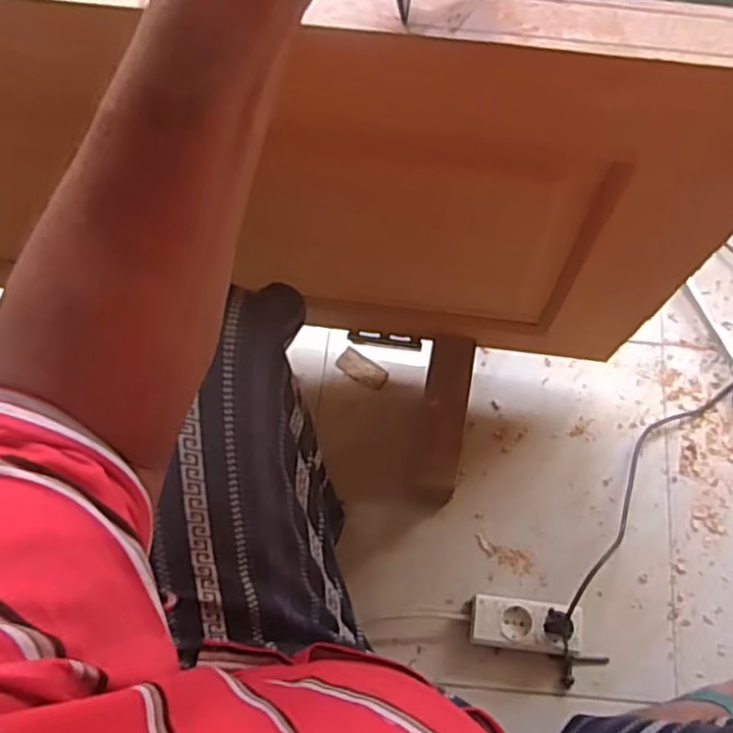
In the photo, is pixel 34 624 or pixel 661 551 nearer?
pixel 34 624

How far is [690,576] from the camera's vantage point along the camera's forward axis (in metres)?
0.87

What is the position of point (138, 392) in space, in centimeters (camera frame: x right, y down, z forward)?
(-10.4, 1.3, 33.1)

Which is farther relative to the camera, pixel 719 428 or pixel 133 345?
pixel 719 428

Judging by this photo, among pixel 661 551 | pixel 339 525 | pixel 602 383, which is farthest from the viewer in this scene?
pixel 602 383

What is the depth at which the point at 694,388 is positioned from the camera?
0.97 meters

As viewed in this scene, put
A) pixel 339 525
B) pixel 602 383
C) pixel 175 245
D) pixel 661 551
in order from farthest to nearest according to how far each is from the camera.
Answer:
1. pixel 602 383
2. pixel 661 551
3. pixel 339 525
4. pixel 175 245

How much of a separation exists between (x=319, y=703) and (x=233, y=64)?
1.097 ft

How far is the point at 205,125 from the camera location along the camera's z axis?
280mm

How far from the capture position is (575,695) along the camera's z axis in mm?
824

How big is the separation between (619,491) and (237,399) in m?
0.63

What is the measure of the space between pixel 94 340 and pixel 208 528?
197 millimetres

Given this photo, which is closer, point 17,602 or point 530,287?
point 17,602

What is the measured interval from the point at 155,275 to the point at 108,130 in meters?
0.06

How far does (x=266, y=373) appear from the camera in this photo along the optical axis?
0.50 metres

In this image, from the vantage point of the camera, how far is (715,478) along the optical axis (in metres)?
0.93

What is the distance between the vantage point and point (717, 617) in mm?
854

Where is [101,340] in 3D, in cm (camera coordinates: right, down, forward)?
(-11.5, -1.0, 31.5)

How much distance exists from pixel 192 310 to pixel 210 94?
0.10m

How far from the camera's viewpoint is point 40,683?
0.24m

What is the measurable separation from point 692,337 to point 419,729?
799 millimetres

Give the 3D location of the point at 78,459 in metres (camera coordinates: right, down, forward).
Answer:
(-0.128, 0.042, 0.319)

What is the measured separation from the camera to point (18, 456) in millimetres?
304
